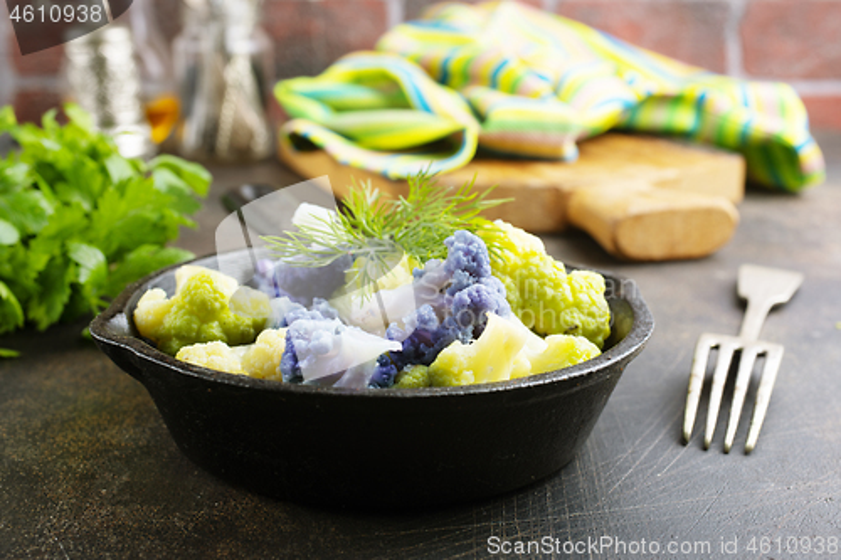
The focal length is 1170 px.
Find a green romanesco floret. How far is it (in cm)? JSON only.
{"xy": [195, 313], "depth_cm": 33.9}
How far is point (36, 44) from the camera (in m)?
0.713
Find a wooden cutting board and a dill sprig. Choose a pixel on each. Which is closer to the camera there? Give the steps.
Wooden cutting board: at (596, 194), depth ~ 54.3 cm
Dill sprig: at (386, 227), depth ~ 35.1 cm
Compare the depths: 35.1 < 54.3
Closer to the camera: dill sprig
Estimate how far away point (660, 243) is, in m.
0.525
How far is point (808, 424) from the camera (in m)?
0.371
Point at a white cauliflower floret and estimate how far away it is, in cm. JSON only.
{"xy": [212, 357], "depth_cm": 32.2}
